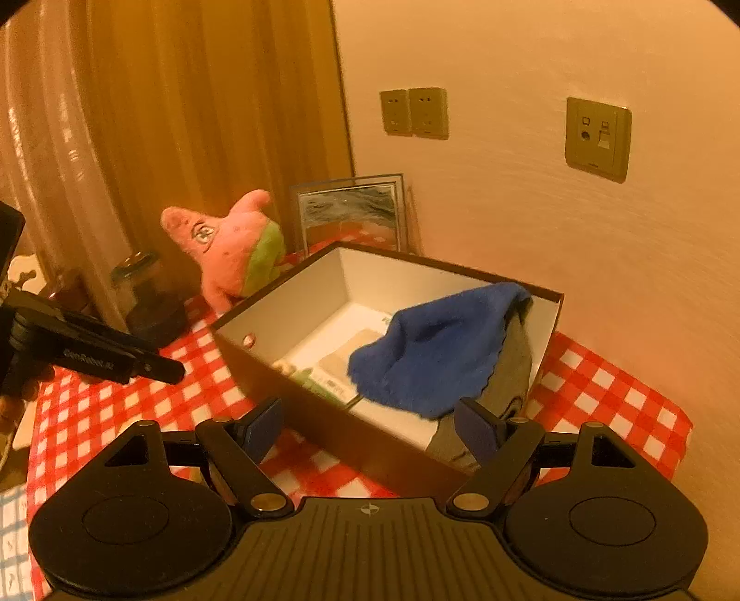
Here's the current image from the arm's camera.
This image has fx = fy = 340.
Need depth of the spot at [364, 73] from the camera.
56.6 cm
Measure the straight-line distance from the blue towel at [430, 352] to the grey cloth at [509, 370].
10.9 cm
distance camera the brown box at [324, 430]
31.5 cm
Depth reading at the blue towel at [430, 352]?
39.6 cm
Depth comparison between the grey cloth at [509, 370] and the spot at [394, 143]: which is farther?
the spot at [394, 143]
What's the camera depth reading for the spot at [454, 470]?
21.1 cm
For my depth test, please say which of the pink star plush at [236, 245] and the spot at [561, 363] is the farther object.
the pink star plush at [236, 245]
